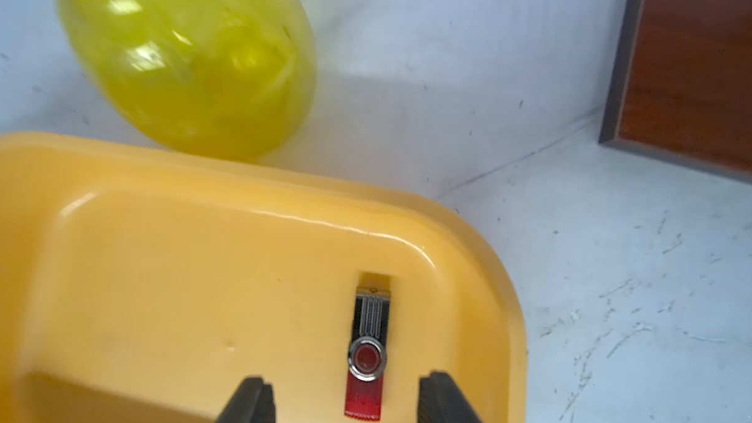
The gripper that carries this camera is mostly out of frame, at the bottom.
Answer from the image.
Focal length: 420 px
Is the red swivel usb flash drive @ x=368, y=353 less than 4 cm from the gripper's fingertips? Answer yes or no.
No.
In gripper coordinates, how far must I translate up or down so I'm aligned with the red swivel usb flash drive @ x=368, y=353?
7.5 cm down.
